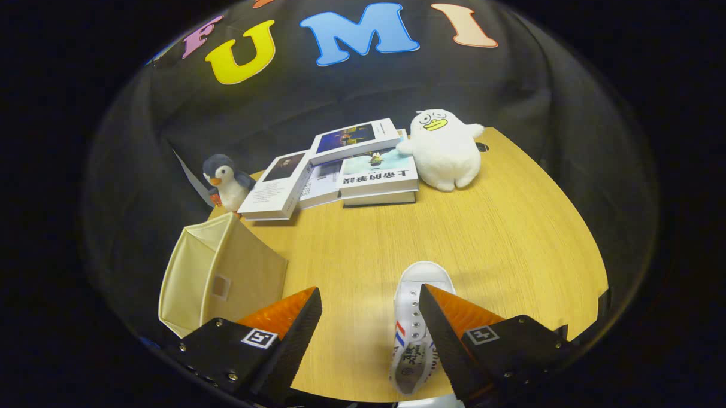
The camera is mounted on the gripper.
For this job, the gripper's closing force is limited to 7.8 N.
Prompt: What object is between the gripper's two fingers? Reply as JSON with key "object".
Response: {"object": "shoe"}

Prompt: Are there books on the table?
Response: Yes, there are.

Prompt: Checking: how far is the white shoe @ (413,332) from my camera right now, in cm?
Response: 18.3

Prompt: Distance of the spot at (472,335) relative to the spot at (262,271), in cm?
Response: 33.2

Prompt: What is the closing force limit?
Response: The closing force limit is 7.8 N.

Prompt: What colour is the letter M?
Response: The letter M is blue.

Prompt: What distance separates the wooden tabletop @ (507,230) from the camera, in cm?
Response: 29.0

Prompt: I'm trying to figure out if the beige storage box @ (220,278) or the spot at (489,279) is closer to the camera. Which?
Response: beige storage box @ (220,278)

